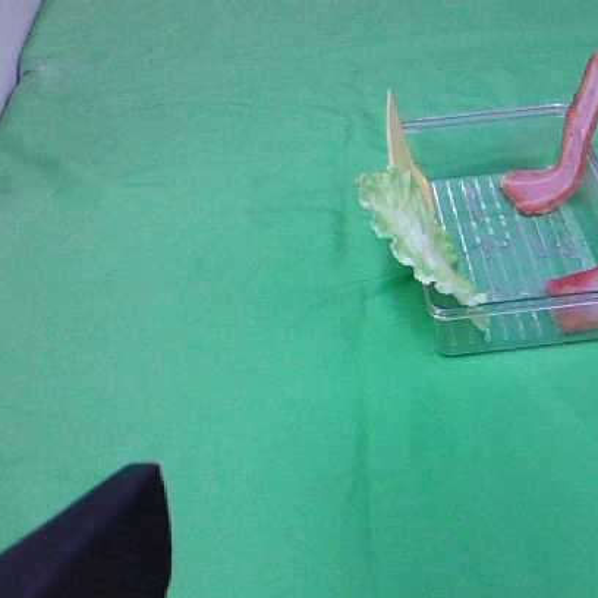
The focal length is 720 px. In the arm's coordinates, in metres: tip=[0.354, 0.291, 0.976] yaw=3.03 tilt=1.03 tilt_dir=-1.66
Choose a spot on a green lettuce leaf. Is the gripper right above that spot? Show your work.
Green lettuce leaf: at (414, 239)
Spot straight below the gripper: below the picture
Gap right in the picture ≈ 0.008 m
Gap up in the picture ≈ 0.251 m
Picture right, in the arm's axes = (cos(yaw), sin(yaw)) = (cos(3.03), sin(3.03)) = (-0.994, 0.111)
Picture up, in the arm's axes = (-sin(yaw), cos(yaw)) = (-0.111, -0.994)
Move = gap right · picture right + gap up · picture up = 0.008 · (-0.994, 0.111) + 0.251 · (-0.111, -0.994) = (-0.036, -0.249) m
Goal = tip + move = (0.354, 0.291) + (-0.036, -0.249) = (0.318, 0.042) m
Length of the move = √((-0.036)² + (-0.249)²) = 0.252 m
Lined up (within 0.02 m)? 0.252 ≥ 0.02, so no
